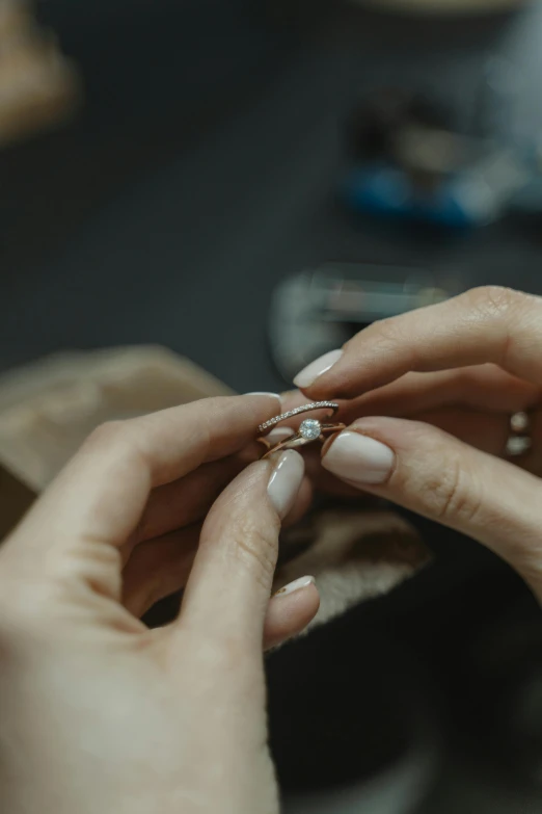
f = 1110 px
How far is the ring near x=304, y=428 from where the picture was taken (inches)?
9.2 in
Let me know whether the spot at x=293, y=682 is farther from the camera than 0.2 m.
yes
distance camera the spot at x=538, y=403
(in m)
0.265 m
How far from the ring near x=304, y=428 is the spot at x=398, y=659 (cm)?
7.1 cm
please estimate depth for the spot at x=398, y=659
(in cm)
26.9 cm
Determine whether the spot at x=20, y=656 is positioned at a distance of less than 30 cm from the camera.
yes
